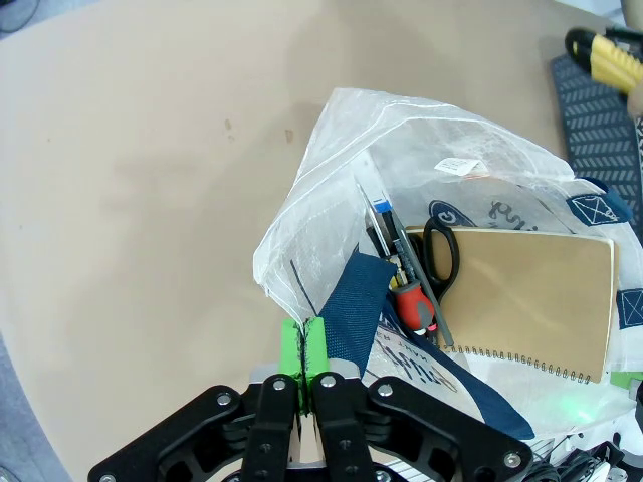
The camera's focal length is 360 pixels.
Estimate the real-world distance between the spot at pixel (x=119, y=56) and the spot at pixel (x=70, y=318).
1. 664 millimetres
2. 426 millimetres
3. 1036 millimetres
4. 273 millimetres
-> 4
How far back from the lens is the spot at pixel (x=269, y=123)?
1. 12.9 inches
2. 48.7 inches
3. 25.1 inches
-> 1
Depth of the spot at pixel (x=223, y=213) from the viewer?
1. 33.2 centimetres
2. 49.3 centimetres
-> 1
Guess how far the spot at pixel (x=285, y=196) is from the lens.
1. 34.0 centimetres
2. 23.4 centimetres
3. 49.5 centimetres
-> 1
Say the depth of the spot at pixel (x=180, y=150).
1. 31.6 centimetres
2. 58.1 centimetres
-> 1
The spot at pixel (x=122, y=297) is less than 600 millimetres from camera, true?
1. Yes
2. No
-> 1
